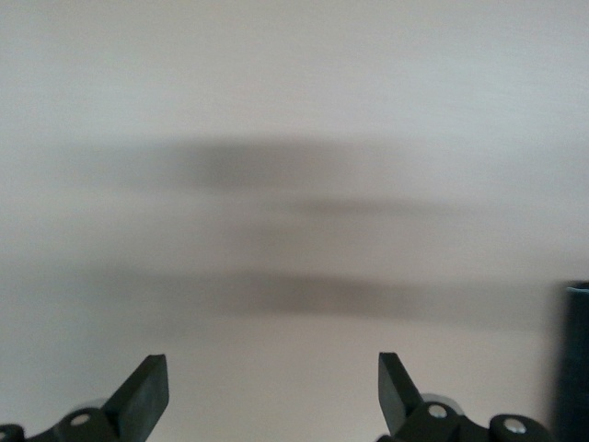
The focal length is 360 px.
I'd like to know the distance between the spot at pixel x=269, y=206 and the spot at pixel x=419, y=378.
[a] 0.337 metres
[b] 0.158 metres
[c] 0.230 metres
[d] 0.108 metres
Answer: b
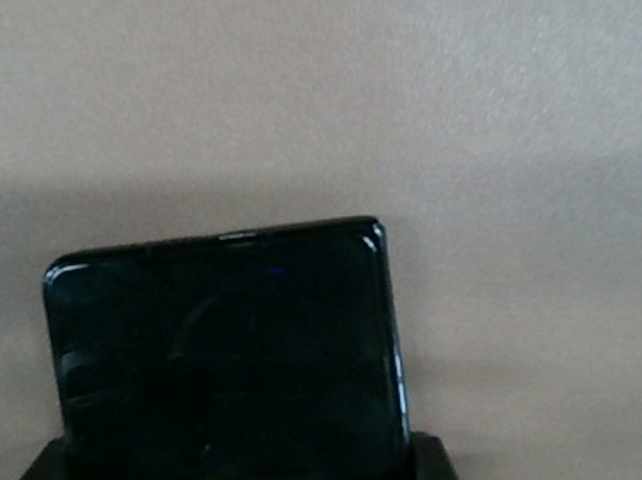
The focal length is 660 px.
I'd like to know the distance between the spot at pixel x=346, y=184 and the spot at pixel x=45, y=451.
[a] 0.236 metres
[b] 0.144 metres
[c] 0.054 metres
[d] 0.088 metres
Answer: d
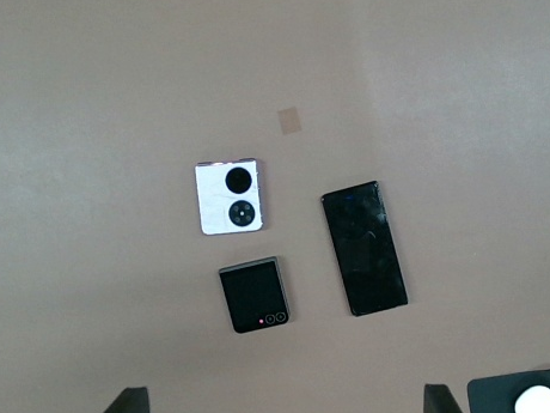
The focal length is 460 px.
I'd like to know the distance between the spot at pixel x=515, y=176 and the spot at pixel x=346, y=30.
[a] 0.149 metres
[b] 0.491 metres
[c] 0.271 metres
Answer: c
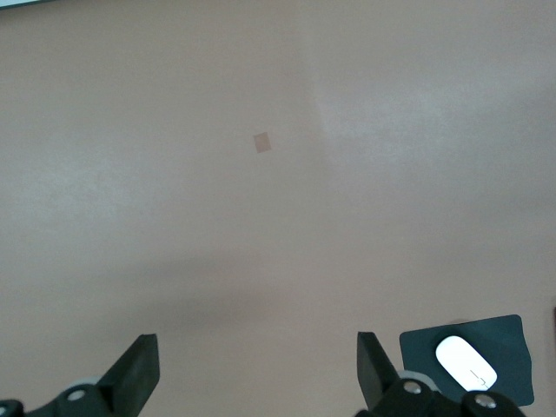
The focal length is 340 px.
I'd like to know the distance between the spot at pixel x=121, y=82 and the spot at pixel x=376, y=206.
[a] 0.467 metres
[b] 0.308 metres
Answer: a
